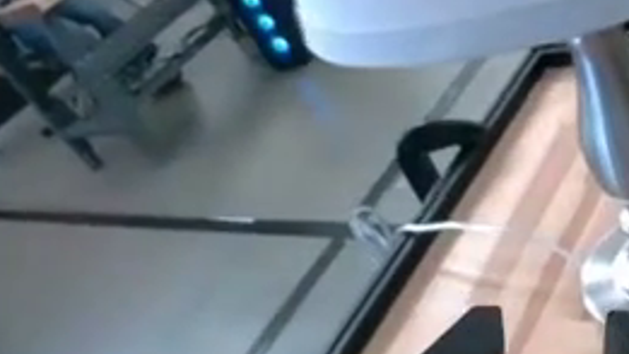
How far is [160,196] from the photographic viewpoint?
152.09 inches

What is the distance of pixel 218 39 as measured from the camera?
5285 millimetres

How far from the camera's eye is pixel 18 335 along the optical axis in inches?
135.86

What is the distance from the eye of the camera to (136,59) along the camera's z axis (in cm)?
477.3

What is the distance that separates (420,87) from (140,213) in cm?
141.3

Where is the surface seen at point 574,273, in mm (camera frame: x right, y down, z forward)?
(193, 72, 557)

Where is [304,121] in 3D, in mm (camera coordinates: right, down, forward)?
(-24, -253, 3719)

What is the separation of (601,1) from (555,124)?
511 mm

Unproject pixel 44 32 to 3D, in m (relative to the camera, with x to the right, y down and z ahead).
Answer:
(-1.328, -0.730, 4.421)

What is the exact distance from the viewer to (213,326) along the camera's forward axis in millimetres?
2748

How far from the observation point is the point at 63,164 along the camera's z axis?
490.8 centimetres

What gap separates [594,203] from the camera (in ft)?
2.00

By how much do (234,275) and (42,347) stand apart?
0.85 metres

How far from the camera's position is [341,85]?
3813mm

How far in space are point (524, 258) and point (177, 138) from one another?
3878mm

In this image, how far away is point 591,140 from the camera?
0.41 m
